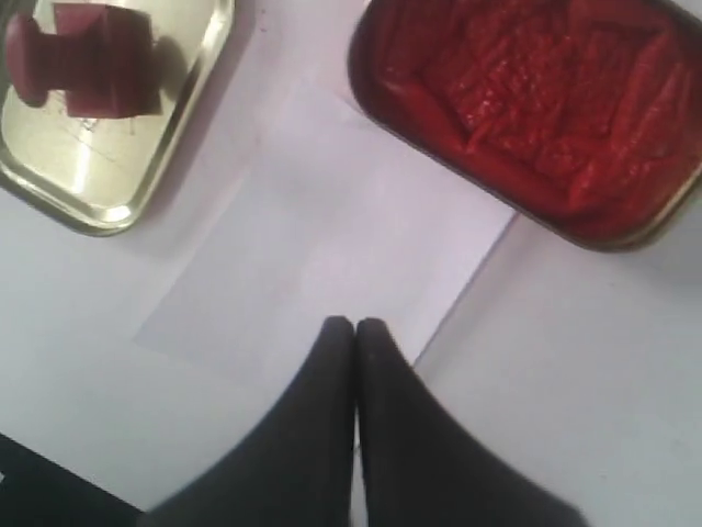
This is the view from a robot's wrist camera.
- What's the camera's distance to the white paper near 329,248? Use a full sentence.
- Measured from the camera, the white paper near 329,248 is 236 mm away.
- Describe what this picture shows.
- A dark two-fingered gripper is over a white surface with a sheet of white paper, an open metal container with red contents, and a gold-coloured metal tray or lid holding a red object with a knob-like handle.
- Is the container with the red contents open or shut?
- Open
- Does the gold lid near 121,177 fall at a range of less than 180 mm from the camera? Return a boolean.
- false
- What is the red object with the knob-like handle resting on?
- It is resting on a shiny gold-coloured metal tray or lid.
